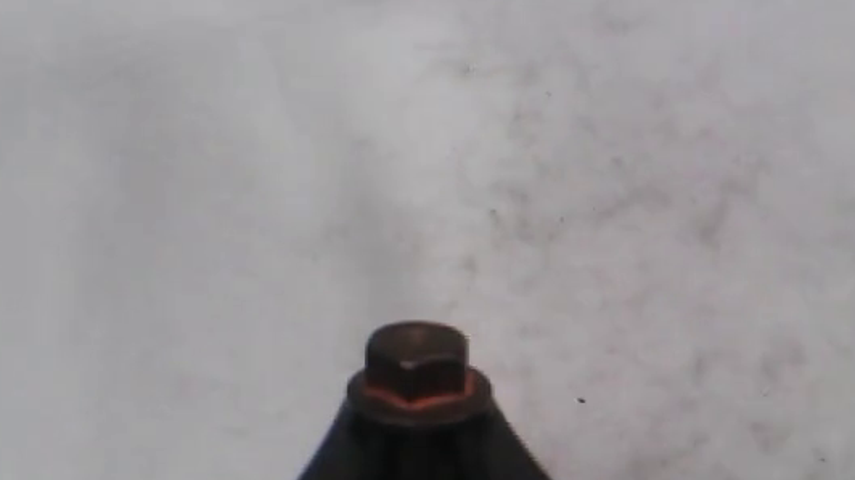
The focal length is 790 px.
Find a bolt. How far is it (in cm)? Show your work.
Pixel: (415, 357)
Edge pixels: (365, 362), (466, 362)
Size in pixels = 466 − 365 = 101 px
Actual size ≈ 1.4 cm
Distance from the camera = focal length × actual size ÷ size in pixels = 790 × 1.4 ÷ 101 = 11.0 cm
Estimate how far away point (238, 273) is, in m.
0.301
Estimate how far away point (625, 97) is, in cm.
29.5
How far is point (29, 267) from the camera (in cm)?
31.2
